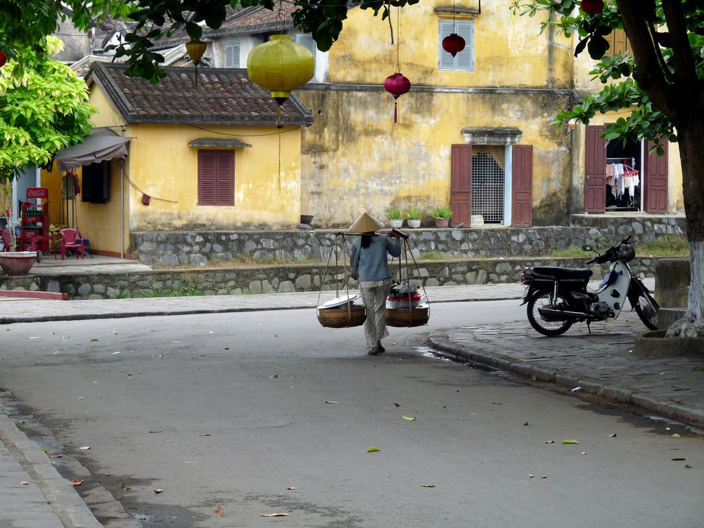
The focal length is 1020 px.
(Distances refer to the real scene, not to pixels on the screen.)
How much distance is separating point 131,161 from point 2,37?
1039cm

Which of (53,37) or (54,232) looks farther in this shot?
(54,232)

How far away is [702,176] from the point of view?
1202cm

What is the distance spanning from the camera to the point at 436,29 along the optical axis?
28266mm

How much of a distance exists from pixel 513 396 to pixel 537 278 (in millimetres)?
4440

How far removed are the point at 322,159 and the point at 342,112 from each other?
1.38 metres

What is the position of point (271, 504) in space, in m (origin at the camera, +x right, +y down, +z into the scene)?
(-0.50, 1.49, 6.32)

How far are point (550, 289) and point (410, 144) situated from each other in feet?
46.8

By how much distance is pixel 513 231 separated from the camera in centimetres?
2802

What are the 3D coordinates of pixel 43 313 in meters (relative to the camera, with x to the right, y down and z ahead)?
(-5.53, 0.89, 18.25)

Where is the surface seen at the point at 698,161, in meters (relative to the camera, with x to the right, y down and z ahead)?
(4.09, -1.21, 12.02)

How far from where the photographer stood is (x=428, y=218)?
1125 inches

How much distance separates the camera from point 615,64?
1469 cm

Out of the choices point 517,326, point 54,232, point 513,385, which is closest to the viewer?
point 513,385

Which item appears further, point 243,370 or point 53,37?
point 53,37

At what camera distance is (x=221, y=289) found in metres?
23.2

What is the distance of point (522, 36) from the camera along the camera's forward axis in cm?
2903

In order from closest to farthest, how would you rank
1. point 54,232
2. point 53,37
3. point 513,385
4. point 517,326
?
point 513,385, point 517,326, point 53,37, point 54,232

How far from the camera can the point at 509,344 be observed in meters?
14.0

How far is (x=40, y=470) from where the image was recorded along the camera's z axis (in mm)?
6824

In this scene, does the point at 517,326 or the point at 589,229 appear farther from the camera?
the point at 589,229

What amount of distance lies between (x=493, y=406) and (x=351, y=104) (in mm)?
18982

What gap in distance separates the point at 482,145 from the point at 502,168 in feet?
3.08
